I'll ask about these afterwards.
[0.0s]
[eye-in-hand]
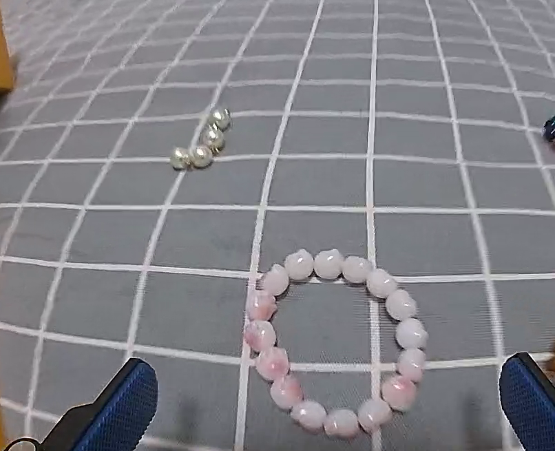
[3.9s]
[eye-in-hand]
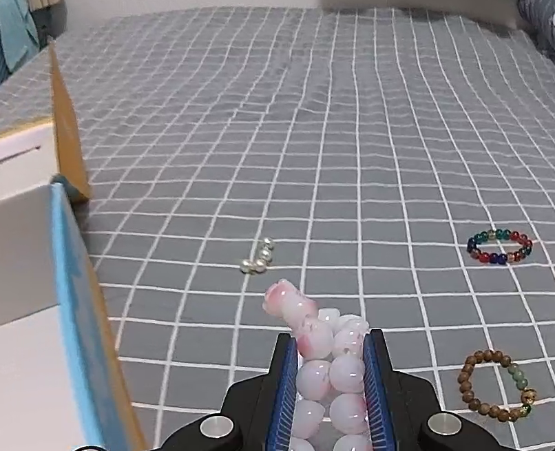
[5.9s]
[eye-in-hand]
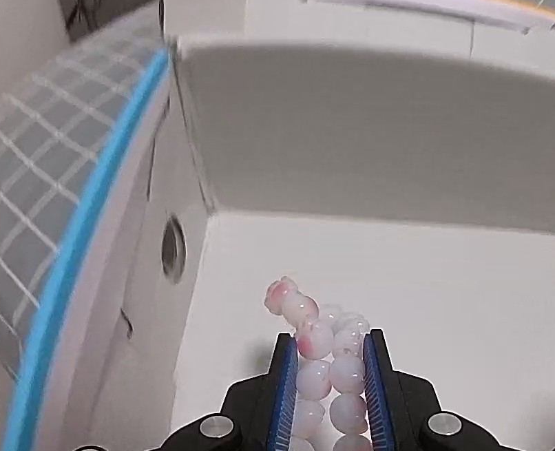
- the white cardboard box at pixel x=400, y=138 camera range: 21.0 cm
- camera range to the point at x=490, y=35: 36.3 cm
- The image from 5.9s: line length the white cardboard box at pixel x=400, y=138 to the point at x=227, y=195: 10.8 cm
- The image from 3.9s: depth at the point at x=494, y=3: 101.2 cm
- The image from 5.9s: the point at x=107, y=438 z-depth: 12.9 cm
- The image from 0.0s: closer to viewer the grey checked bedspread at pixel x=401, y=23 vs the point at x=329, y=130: The point at x=329, y=130
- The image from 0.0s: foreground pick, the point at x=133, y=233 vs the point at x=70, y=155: The point at x=133, y=233
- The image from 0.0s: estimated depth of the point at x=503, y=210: 18.6 cm
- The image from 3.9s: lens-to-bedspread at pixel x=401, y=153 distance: 56.4 cm
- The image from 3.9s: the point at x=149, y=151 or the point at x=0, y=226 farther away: The point at x=149, y=151
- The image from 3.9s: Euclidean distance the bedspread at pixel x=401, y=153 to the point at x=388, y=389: 51.9 cm
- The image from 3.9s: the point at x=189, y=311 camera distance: 34.3 cm
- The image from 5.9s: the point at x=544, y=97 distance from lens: 17.4 cm
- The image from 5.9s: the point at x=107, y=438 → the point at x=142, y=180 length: 9.8 cm
